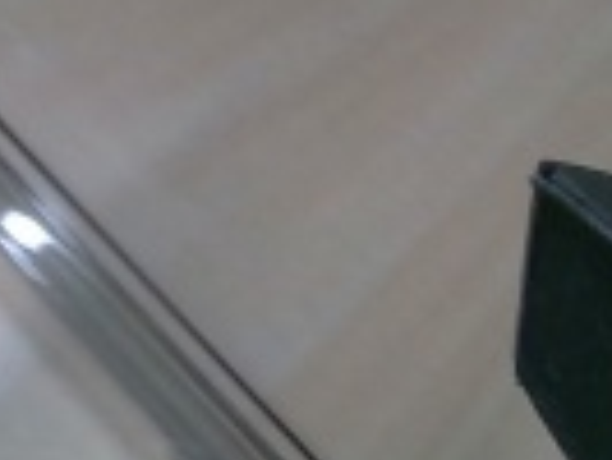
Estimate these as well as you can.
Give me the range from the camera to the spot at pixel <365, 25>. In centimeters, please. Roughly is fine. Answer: ~19 centimeters.
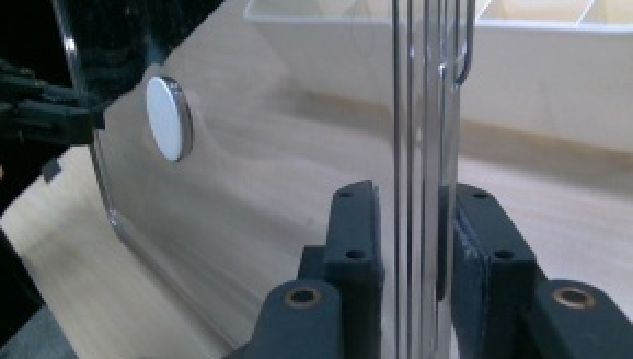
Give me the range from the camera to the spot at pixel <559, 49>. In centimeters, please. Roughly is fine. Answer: ~18 centimeters.
